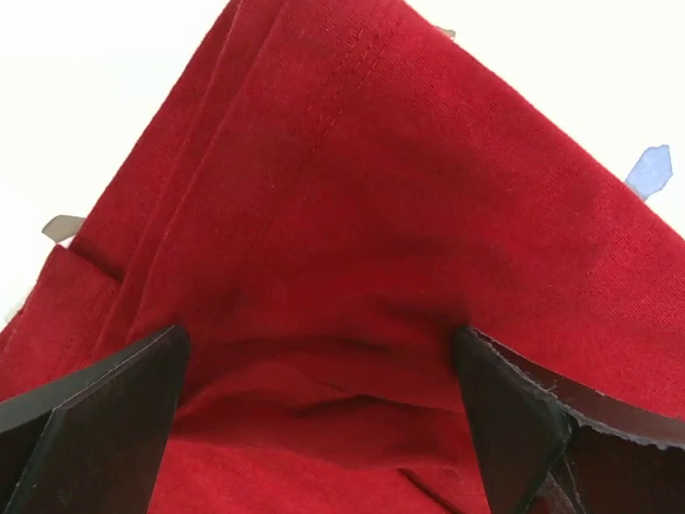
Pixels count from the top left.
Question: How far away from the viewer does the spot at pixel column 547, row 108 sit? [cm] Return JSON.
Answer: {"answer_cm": 12.6}

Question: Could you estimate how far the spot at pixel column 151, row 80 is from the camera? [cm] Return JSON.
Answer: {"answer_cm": 12.6}

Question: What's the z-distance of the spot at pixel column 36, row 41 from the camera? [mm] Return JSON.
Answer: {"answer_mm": 123}

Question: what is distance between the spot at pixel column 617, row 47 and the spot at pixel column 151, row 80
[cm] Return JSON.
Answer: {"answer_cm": 12.5}

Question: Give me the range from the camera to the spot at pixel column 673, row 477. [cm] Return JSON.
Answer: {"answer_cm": 5.2}

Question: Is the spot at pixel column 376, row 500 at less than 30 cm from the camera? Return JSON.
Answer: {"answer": true}

